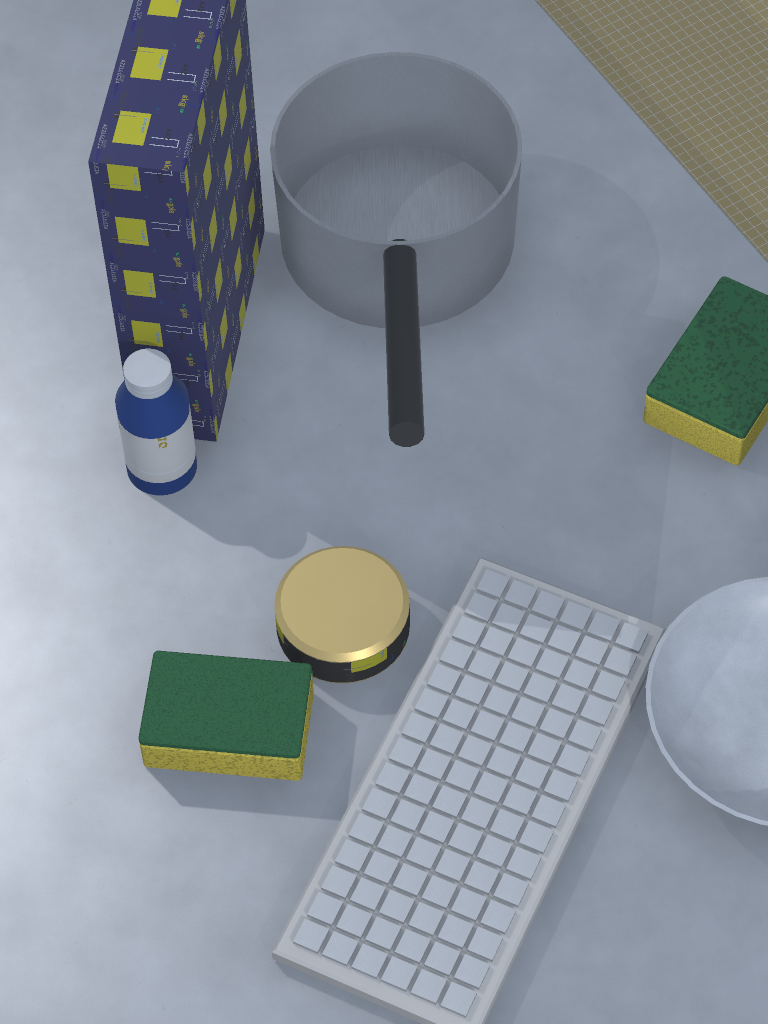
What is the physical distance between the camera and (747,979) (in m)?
1.542

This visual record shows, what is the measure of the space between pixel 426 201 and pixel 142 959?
0.599 meters

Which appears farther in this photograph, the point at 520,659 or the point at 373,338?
the point at 373,338

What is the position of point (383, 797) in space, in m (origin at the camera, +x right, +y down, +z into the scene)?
(0.000, 0.173, 1.591)

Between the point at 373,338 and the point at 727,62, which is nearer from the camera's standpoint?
the point at 373,338

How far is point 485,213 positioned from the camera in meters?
1.736

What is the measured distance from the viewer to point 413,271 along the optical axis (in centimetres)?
171.1

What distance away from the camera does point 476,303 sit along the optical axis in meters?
1.814

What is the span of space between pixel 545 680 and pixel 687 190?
1.389 feet

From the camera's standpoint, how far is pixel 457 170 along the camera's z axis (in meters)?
1.875

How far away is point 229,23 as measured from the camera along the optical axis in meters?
1.611

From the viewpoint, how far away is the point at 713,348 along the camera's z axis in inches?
68.68

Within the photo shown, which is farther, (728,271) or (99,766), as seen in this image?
(728,271)

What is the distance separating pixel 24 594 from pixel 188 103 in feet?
1.139

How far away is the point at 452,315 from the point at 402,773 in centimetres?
36.2

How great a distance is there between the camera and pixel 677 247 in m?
1.840

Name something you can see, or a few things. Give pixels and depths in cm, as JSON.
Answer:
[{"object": "can", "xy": [343, 613], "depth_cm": 164.1}, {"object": "box", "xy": [181, 192], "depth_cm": 153.8}]

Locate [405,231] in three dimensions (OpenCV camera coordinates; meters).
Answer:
(0.015, -0.197, 1.846)
